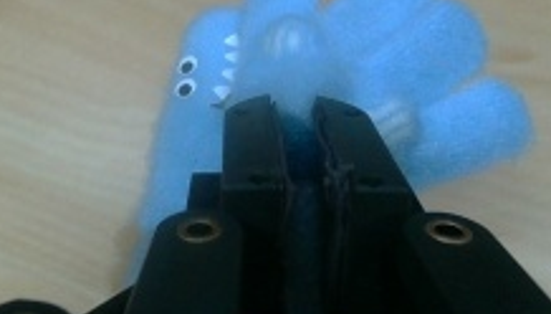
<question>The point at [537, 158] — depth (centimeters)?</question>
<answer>22.7 centimeters</answer>
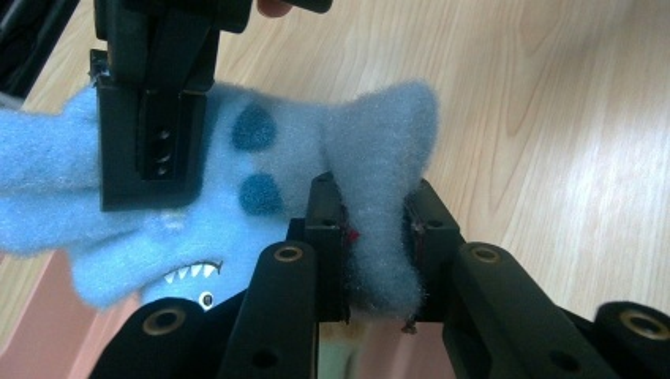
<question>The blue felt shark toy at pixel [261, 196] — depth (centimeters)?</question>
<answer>10.0 centimeters</answer>
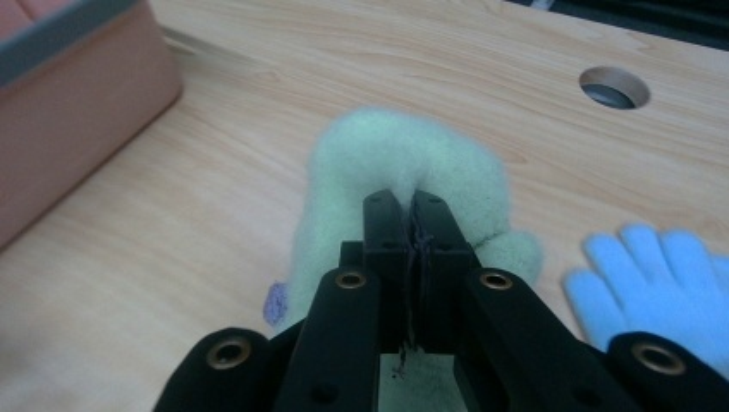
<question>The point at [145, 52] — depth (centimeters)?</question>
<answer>23.6 centimeters</answer>
